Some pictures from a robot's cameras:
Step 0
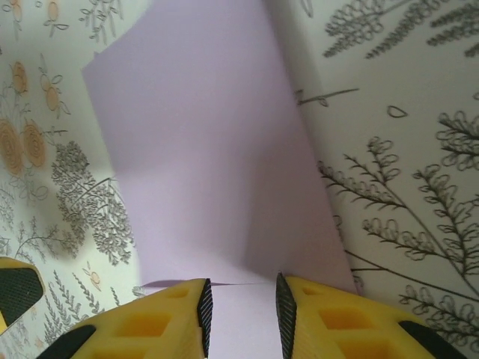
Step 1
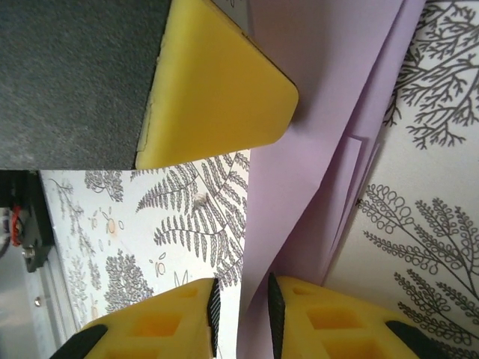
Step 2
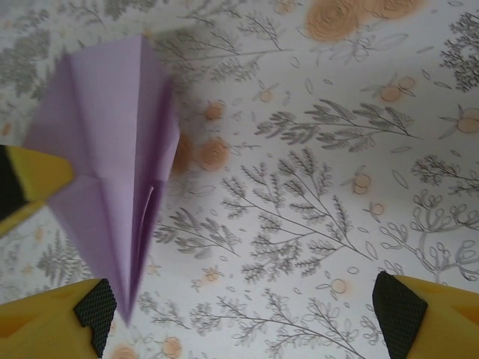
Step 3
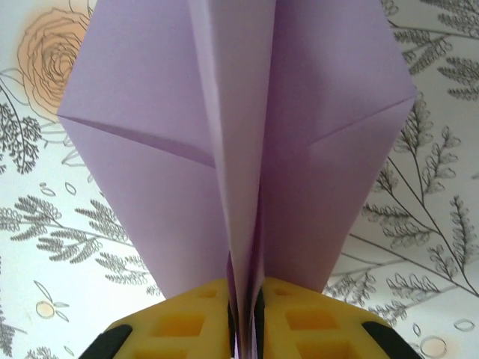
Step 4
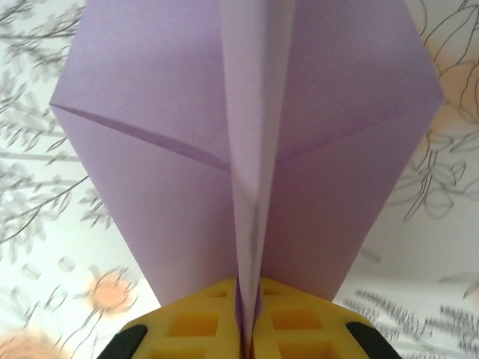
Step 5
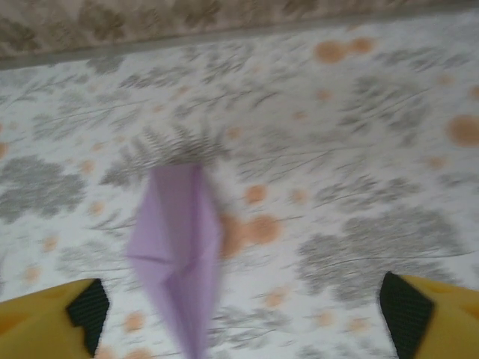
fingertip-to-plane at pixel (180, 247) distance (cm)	21
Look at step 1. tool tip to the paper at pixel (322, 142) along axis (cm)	1
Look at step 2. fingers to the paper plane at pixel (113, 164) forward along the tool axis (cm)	12
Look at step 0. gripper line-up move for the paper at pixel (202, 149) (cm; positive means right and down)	[-1, -4]
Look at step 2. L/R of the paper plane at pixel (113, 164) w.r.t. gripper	left
